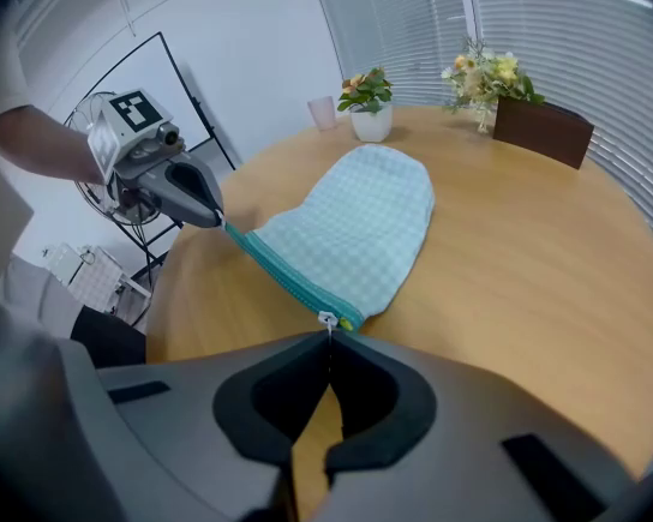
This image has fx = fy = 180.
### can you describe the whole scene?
two grippers are at either end of a teal zipper on a pale checkered pouch, above a rounded wooden table. a pink cup, a plant in a white pot and a brown planter of flowers sit toward the back of the table. behind them are window blinds, a white wall and a black-framed stand, and someone's arm is visible on the left.

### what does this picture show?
a gripper's jaws and a second hand-held gripper are at opposite ends of the zipper on a light blue checkered pouch, over a wooden table.

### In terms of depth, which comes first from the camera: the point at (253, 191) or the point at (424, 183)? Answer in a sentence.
Checking the point at (253, 191) against the point at (424, 183), the one with less depth is the point at (424, 183).

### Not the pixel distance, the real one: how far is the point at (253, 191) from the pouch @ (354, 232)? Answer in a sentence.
The vector from the point at (253, 191) to the pouch @ (354, 232) has a length of 28.4 cm.

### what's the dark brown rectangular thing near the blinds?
a planter box with flowers

